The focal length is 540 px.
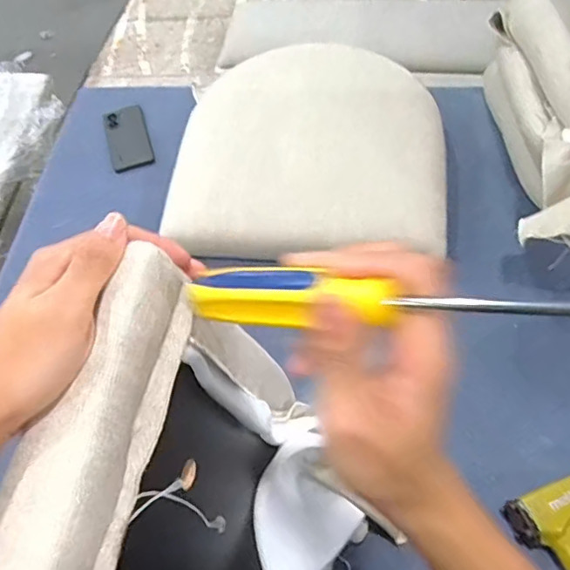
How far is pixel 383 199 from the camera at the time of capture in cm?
85.6

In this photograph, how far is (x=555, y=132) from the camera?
0.781 m

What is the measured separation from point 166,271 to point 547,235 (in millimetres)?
574

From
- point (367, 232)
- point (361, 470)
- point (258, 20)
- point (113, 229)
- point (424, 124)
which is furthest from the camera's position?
point (258, 20)

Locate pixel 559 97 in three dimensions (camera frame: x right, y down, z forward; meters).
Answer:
(0.395, -0.271, 0.783)

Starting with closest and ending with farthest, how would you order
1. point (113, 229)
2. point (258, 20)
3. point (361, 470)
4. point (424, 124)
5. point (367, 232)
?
point (361, 470) < point (113, 229) < point (367, 232) < point (424, 124) < point (258, 20)

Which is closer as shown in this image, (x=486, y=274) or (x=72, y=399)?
(x=72, y=399)

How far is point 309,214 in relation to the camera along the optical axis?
2.738 feet

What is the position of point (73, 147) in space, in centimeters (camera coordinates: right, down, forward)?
(-40.2, -26.1, 103.2)

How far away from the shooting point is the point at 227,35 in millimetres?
2315

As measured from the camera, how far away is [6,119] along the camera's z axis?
111.2cm

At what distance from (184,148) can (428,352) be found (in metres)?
0.741

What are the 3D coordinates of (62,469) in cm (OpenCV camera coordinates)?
(-10.7, 8.9, 26.2)

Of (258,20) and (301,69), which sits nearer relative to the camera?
(301,69)

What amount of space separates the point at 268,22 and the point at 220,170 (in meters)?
1.685

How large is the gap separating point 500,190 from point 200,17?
200.4 cm

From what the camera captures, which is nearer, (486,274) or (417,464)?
(417,464)

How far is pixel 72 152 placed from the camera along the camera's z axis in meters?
1.029

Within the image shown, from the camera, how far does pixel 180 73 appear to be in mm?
2296

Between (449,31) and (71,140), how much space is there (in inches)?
54.96

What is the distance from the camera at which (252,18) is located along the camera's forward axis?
2351mm

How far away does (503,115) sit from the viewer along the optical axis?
920 mm

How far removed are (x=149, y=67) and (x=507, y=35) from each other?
5.959 feet
